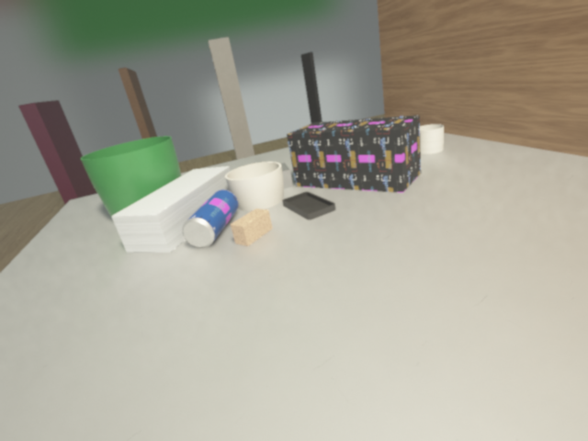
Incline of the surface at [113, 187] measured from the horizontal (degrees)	86
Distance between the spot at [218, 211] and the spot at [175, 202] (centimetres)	7
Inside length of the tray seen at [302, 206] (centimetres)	10
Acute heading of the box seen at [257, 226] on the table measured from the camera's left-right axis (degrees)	55
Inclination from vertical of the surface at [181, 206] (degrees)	0
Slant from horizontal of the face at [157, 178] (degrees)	86
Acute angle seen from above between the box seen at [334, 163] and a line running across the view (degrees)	35
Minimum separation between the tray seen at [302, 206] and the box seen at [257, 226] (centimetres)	6
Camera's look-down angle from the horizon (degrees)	24
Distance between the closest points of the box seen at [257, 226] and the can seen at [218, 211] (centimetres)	3
